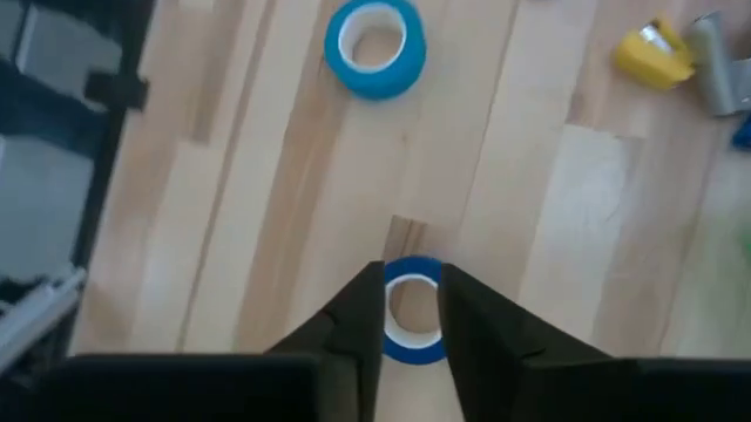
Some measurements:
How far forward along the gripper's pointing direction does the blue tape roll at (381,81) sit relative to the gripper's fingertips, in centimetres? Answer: 15.0 cm
